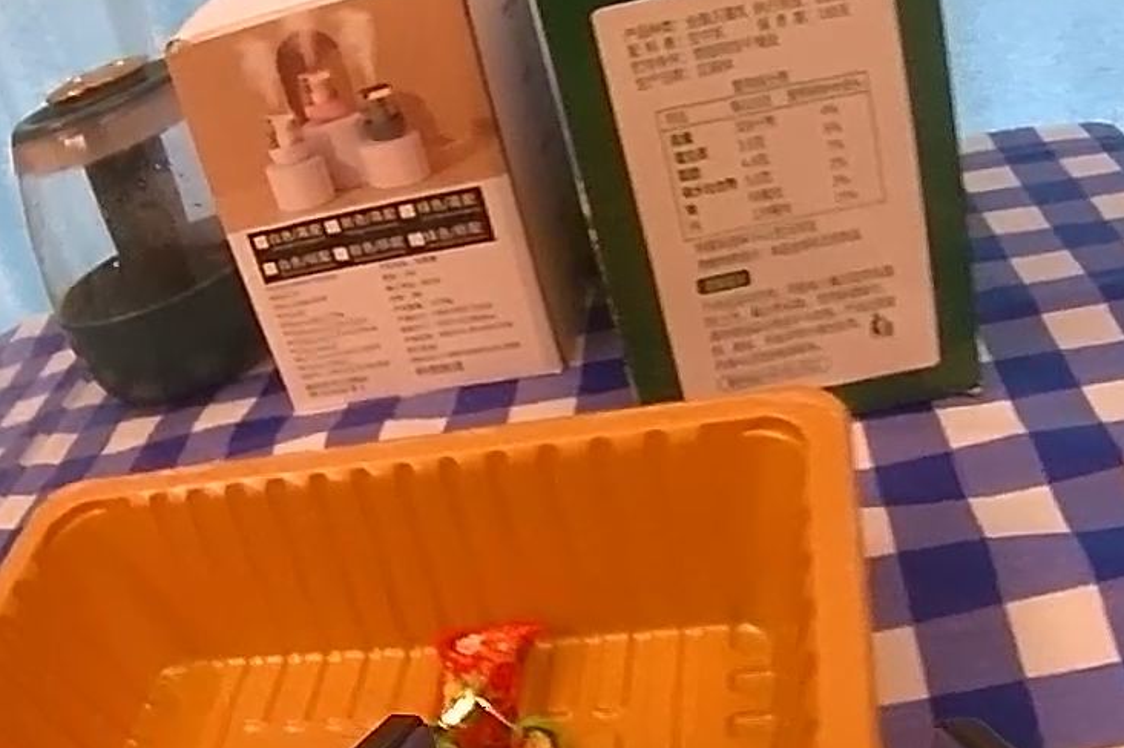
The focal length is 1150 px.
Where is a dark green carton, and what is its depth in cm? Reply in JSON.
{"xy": [741, 8], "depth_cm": 34.0}
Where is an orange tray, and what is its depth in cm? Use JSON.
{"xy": [178, 632], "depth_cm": 37.6}
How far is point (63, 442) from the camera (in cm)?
55.2
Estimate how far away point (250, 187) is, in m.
0.460
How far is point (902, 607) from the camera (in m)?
0.345
